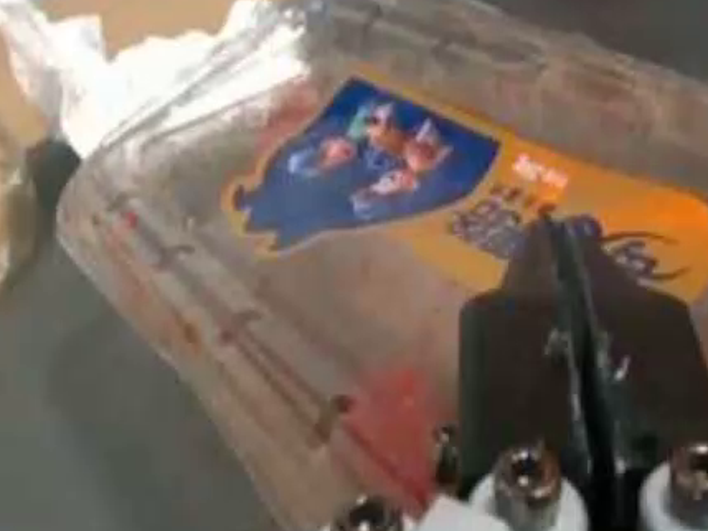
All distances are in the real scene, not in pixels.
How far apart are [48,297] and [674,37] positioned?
0.721 feet

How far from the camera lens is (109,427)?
0.215 meters

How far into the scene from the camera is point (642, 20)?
0.291 meters

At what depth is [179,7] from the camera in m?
0.469

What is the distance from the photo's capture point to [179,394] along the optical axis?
21.7cm

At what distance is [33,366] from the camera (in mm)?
246

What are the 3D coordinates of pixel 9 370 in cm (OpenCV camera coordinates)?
(-9.7, 2.3, 24.8)

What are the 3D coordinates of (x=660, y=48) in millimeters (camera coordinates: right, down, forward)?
(108, -58, 270)

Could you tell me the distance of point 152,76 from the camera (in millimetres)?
315

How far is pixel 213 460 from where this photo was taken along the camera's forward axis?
193 mm

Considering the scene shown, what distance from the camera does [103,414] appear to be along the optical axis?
21.9cm

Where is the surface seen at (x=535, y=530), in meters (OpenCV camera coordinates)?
(0.021, 0.023, 0.089)

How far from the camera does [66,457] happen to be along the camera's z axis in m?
0.211
